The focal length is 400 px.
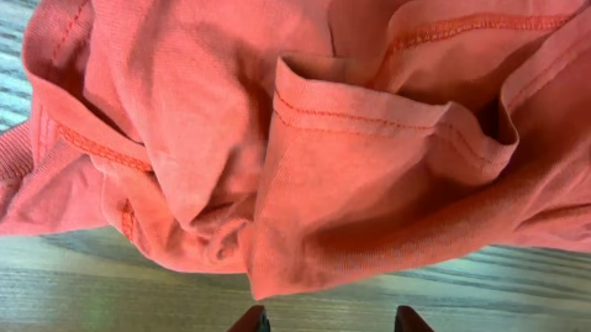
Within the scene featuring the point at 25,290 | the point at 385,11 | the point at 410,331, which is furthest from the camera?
the point at 25,290

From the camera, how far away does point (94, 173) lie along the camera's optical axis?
159 millimetres

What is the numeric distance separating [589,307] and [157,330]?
325 millimetres

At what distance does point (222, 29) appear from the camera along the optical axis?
0.13 metres

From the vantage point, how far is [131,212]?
16.0 cm

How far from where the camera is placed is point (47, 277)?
0.694 feet

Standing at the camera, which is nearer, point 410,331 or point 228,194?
point 410,331

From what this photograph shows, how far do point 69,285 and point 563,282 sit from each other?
0.32m

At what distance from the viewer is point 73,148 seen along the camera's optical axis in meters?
0.15

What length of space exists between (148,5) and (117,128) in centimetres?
4.2

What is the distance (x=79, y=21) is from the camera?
133 millimetres

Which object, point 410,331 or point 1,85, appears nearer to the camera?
point 410,331

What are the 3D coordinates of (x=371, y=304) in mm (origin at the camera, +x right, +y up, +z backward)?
(51, -91, -258)

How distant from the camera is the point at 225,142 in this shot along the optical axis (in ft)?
0.45

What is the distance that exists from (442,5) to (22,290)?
238 mm

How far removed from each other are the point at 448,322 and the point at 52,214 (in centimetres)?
25.7

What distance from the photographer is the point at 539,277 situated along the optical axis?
264 millimetres

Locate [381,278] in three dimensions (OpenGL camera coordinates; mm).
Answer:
(54, -70, -244)

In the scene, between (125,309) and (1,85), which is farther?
(125,309)

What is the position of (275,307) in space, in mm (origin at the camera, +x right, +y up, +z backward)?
(-12, -88, -247)

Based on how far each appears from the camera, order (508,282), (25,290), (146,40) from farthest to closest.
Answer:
(508,282) → (25,290) → (146,40)

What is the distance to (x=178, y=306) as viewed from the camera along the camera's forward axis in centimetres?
23.6

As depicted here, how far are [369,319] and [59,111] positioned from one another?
21.9 cm
